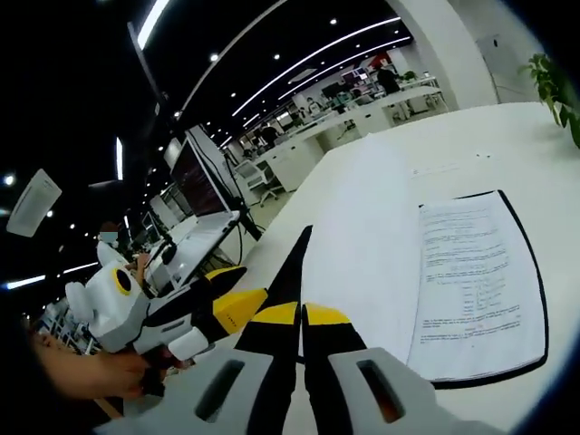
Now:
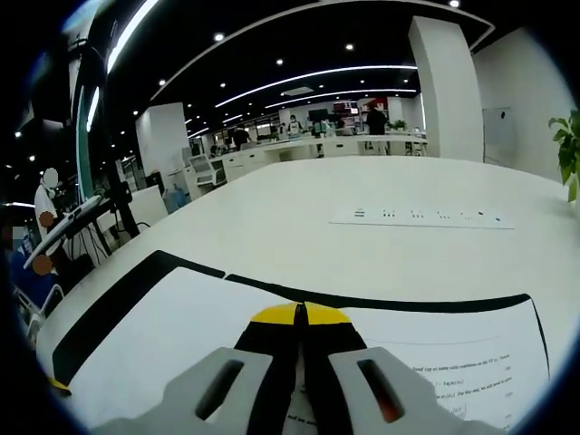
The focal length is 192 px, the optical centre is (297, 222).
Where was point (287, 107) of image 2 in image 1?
[298, 91]
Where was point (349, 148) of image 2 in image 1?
[377, 116]
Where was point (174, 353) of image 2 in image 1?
[375, 245]
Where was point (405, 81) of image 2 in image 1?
[396, 32]
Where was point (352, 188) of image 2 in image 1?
[403, 157]
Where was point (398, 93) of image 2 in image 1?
[394, 45]
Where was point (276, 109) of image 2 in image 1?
[289, 97]
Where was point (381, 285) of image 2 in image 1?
[434, 198]
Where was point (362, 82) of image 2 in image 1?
[357, 46]
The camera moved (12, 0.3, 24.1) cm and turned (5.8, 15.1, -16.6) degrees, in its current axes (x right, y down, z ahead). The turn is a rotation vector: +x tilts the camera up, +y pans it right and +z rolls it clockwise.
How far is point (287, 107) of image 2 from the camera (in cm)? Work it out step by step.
In image 1: (298, 91)
Lens distortion: too large to triangulate
Depth by eye ≈ 523.6 cm
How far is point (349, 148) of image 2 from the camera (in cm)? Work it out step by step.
In image 1: (377, 116)
Lens distortion: too large to triangulate
Depth by eye ≈ 190.4 cm
